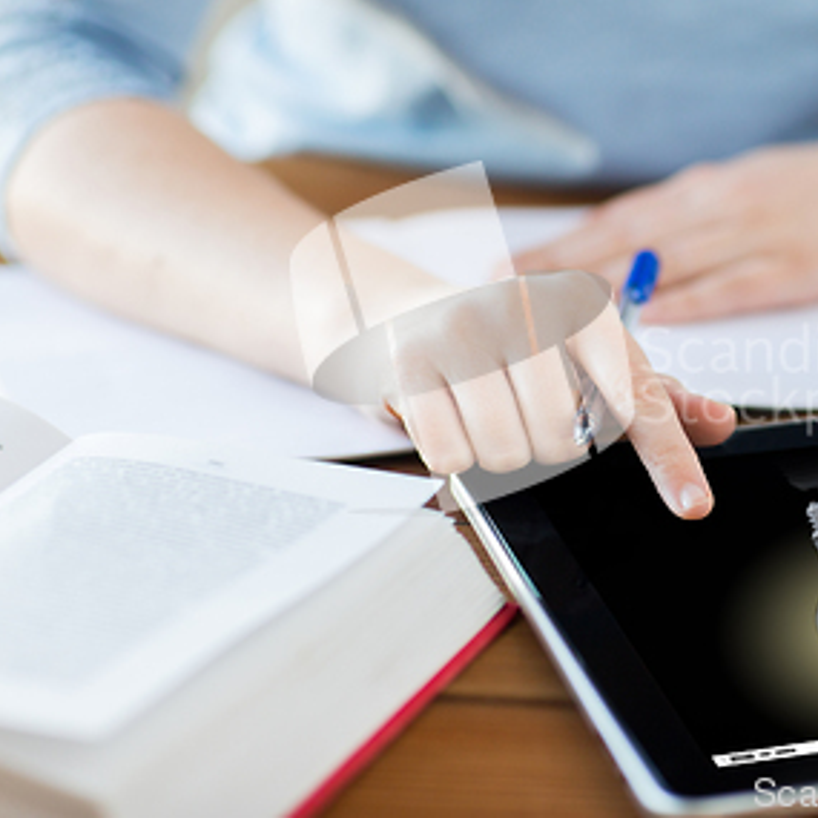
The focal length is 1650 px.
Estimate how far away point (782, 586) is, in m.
0.520
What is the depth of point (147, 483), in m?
0.507
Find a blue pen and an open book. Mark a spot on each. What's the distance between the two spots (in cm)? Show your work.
Blue pen: at (630, 320), depth: about 68.5 cm
Open book: at (297, 423), depth: about 61.8 cm
Gap across the image: about 13.1 cm
Depth gap = 68.5 - 61.8 = 6.7 cm
Straight-line distance = sqrt(gap across the image^2 + depth gap^2) = sqrt(13.1^2 + 6.7^2) = 14.7 cm
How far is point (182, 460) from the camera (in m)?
0.519
